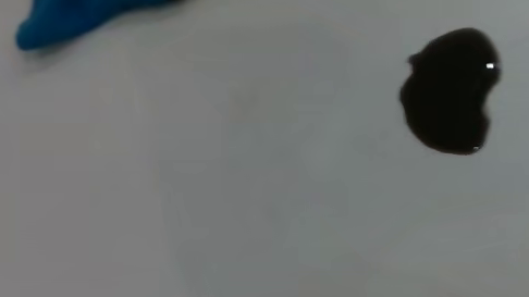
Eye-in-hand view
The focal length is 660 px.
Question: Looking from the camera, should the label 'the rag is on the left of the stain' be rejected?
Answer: no

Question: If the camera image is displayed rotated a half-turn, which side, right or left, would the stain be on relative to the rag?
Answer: left

